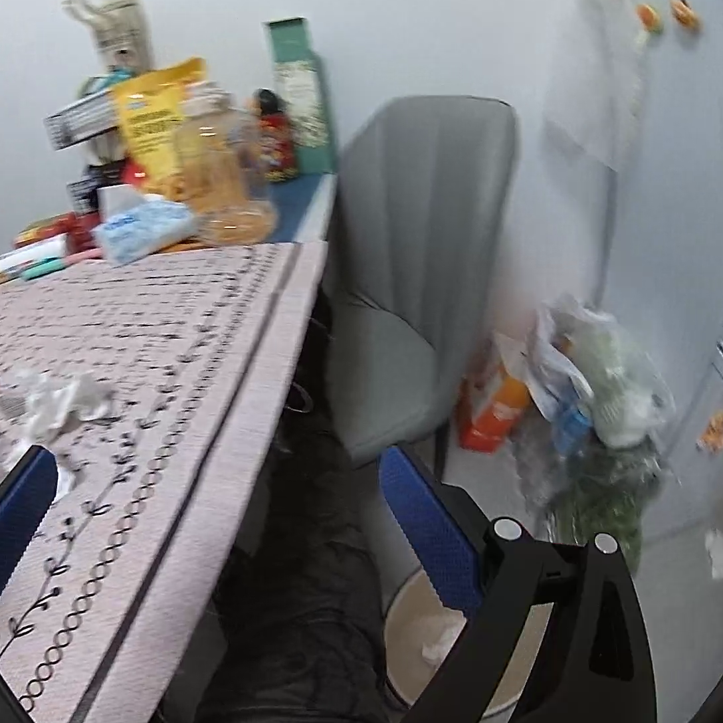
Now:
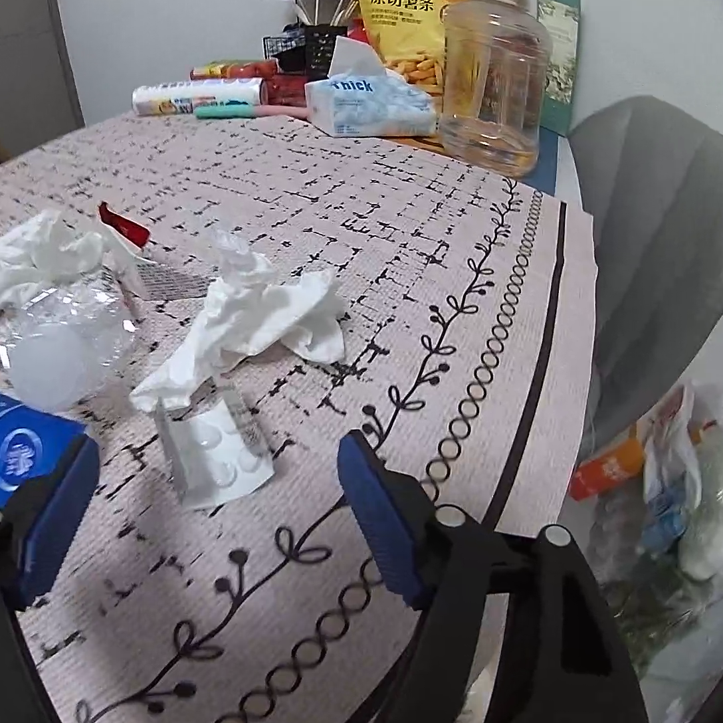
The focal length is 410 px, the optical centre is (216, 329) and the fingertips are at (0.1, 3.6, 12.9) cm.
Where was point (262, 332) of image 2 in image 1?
[59, 415]
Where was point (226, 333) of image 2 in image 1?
[38, 420]
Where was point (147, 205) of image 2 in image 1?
out of view
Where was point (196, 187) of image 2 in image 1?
[27, 340]
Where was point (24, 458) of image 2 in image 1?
out of view
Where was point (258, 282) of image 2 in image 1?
[44, 388]
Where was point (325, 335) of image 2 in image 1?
[98, 405]
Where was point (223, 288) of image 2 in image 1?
[30, 397]
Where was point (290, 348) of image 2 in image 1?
[78, 418]
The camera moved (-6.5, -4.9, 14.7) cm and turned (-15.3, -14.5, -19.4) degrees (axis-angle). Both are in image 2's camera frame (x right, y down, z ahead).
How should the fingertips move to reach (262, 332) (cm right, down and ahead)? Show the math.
Match in image 1: (59, 415)
Lens distortion: too large to triangulate
Depth by eye ≈ 17.1 cm
Right of the camera = (x - centre x) · depth / focal length = (262 - 216) · 17.1 / 410 = 1.9 cm
Down from the camera = (y - centre y) · depth / focal length = (332 - 329) · 17.1 / 410 = 0.1 cm
Offset = (right, down, depth) - fingertips = (1.9, 0.1, 17.1) - (0.1, 3.6, 12.9) = (1.8, -3.5, 4.2) cm
Between the fingers? no
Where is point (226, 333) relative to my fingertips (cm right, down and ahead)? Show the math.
Match in image 1: (38, 420)
Lens distortion: too large to triangulate
Depth by eye ≈ 16.9 cm
Right of the camera = (x - centre x) · depth / focal length = (226 - 216) · 16.9 / 410 = 0.4 cm
Down from the camera = (y - centre y) · depth / focal length = (333 - 329) · 16.9 / 410 = 0.2 cm
Offset = (right, down, depth) - fingertips = (0.4, 0.2, 16.9) - (0.1, 3.6, 12.9) = (0.3, -3.4, 4.0) cm
Between the fingers? no
